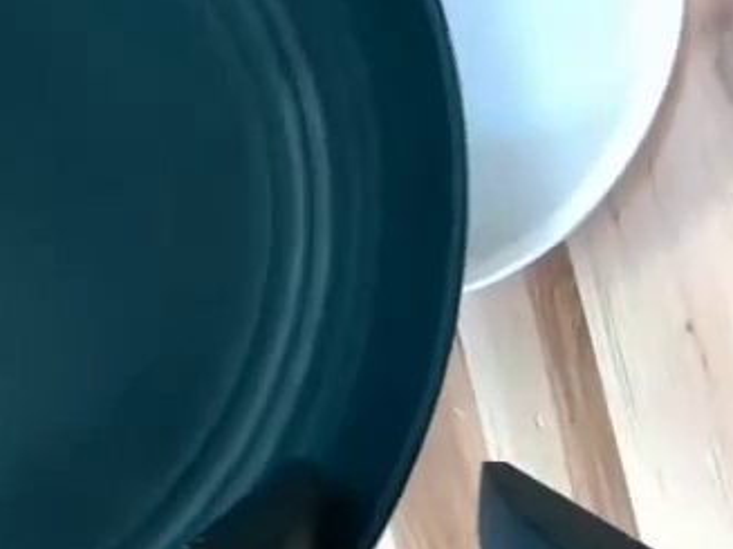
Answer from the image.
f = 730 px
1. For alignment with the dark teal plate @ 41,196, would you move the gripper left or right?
Left.
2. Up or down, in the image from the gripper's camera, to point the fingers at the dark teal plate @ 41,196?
Up.
